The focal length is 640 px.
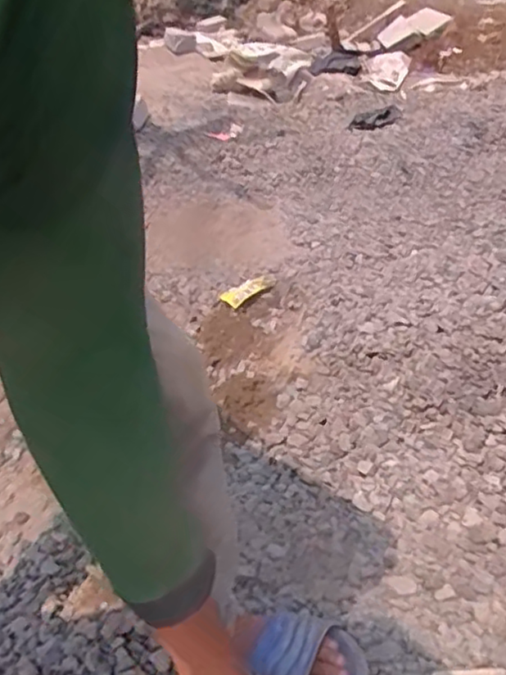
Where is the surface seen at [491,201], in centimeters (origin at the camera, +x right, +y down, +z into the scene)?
(77.8, -44.4, 206.9)

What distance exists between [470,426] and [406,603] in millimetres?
373

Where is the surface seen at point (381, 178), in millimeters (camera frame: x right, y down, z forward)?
(479, -595, 2374)

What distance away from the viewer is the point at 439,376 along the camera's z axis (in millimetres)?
1107

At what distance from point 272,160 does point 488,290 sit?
147.9 centimetres

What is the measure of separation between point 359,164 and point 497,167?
0.51 metres

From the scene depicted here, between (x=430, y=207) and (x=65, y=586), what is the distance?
1644 mm

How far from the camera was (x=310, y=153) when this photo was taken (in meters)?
2.62

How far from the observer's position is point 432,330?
1.17m

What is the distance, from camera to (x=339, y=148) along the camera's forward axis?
2640mm

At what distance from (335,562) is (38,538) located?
1.847 ft

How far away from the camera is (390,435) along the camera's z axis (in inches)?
41.84

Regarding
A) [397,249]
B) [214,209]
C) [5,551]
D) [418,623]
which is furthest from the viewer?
[214,209]

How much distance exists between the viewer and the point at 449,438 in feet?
3.52

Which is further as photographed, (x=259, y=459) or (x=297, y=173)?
(x=297, y=173)

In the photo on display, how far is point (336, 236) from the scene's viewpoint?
6.277ft

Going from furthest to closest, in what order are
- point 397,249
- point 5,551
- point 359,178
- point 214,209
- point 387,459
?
point 359,178 > point 214,209 > point 397,249 > point 5,551 > point 387,459

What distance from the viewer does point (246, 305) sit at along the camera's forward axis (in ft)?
5.08

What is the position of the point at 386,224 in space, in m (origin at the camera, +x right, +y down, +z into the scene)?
(0.424, -0.359, 2.015)

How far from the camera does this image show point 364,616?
79.2cm

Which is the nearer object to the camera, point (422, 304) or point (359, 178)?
point (422, 304)

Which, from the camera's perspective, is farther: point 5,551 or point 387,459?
point 5,551

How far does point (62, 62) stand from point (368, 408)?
3.227 feet
